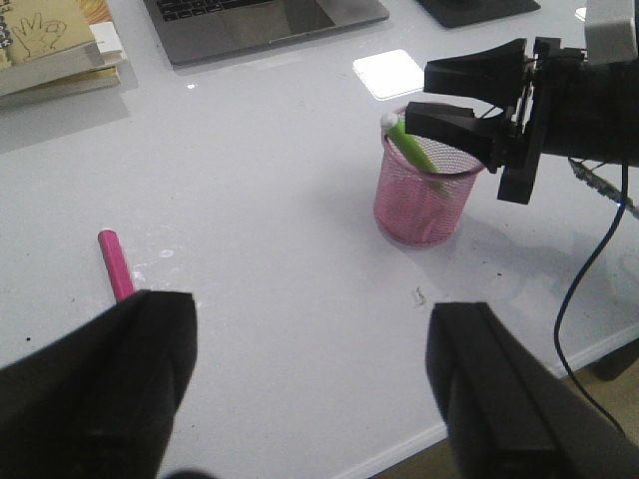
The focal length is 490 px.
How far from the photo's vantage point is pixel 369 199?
477 millimetres

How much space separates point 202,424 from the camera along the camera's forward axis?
0.345m

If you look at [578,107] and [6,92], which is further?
[6,92]

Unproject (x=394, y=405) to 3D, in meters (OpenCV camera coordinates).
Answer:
(0.054, 0.137, 0.357)

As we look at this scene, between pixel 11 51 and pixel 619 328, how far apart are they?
0.622 metres

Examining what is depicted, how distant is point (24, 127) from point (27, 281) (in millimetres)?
201

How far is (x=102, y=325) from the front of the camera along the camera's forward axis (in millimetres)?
91

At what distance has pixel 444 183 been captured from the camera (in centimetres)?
36.8

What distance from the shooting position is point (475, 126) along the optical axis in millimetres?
337

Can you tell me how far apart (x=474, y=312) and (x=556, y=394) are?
2.7 cm

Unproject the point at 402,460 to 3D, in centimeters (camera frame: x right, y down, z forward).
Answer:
(5.6, 16.5, 33.4)

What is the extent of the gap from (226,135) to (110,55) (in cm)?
16.6

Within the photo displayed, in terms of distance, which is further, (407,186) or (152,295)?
(407,186)

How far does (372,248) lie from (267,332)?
121 millimetres

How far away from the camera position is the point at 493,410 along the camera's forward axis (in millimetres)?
77

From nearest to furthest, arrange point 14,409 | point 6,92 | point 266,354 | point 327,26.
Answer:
point 14,409
point 266,354
point 6,92
point 327,26

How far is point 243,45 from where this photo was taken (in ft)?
2.021

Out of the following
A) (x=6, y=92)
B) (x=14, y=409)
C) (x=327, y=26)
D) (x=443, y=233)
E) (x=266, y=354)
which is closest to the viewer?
(x=14, y=409)

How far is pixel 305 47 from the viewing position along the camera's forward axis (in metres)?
0.630

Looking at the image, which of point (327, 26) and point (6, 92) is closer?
point (6, 92)

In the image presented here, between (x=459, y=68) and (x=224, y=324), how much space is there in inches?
10.48

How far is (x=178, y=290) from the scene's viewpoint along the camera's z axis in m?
0.422

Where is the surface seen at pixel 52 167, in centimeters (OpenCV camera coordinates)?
(-26.6, -5.0, 49.1)
